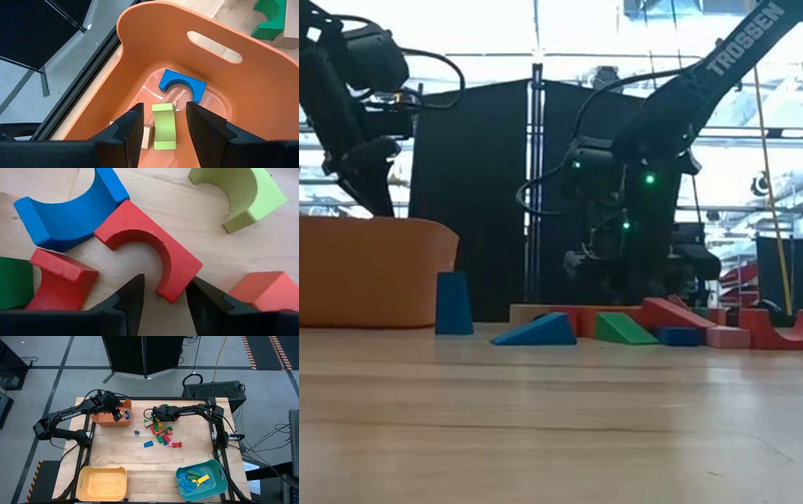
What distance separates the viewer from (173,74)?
213 millimetres

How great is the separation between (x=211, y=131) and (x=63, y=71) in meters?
1.415

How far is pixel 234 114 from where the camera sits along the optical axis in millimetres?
211

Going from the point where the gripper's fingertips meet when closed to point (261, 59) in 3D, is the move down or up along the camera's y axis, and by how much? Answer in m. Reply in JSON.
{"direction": "up", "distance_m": 0.041}

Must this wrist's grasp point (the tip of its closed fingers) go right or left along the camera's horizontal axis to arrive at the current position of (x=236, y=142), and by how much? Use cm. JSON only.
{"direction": "right", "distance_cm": 2.1}

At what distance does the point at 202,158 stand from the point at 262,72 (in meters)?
0.107

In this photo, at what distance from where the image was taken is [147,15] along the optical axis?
0.156m

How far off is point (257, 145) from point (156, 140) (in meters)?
0.176

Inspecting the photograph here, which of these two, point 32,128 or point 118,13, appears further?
point 118,13

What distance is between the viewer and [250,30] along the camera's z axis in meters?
0.239

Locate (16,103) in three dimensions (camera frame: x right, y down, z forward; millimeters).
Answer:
(-1155, 154, 1288)

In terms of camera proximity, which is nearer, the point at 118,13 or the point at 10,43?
the point at 10,43

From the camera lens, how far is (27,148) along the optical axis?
0.036m

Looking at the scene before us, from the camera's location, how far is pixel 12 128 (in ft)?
0.917

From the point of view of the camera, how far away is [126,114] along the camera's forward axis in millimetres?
85

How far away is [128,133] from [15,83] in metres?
1.741

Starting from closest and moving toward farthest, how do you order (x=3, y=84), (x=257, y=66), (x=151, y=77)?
(x=257, y=66) → (x=151, y=77) → (x=3, y=84)

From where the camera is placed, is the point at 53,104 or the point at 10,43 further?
the point at 53,104

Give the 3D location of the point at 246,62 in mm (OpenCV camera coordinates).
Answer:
(91, -21, 142)

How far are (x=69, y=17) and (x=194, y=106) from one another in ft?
4.510

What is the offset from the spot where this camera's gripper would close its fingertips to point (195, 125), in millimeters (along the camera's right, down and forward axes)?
(16, 4, -24)

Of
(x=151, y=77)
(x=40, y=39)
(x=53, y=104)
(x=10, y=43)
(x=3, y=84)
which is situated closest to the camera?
(x=151, y=77)

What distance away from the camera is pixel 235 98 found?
0.668 feet

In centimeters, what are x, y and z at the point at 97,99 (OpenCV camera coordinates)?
(-6.8, 1.7, 19.3)

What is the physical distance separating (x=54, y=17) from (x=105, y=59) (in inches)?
44.28

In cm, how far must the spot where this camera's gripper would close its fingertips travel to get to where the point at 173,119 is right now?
10.7

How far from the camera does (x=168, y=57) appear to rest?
0.229 meters
